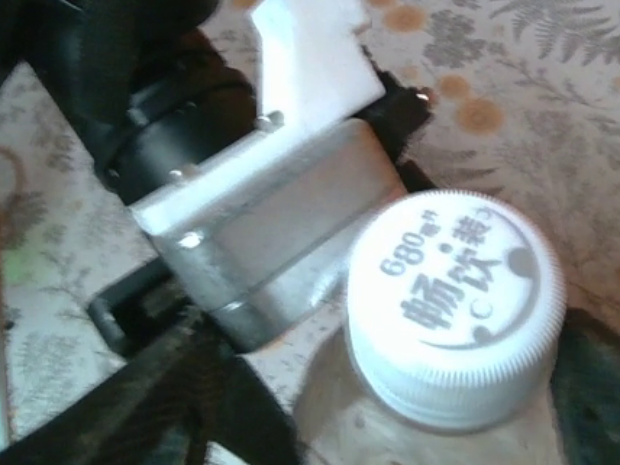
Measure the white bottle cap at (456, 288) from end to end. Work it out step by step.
True span ≈ 3.3 cm
Endpoints: (456, 190), (456, 430)
Apparent span = 430 - 190 = 240 px
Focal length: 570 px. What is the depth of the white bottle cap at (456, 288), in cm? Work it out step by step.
Distance from the camera = focal length · true span / apparent span = 570 · 3.3 / 240 = 7.8 cm
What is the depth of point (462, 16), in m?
0.559
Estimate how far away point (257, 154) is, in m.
0.102
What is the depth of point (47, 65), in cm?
17.9
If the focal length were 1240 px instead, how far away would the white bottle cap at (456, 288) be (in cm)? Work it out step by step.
Distance from the camera = focal length · true span / apparent span = 1240 · 3.3 / 240 = 17.1 cm
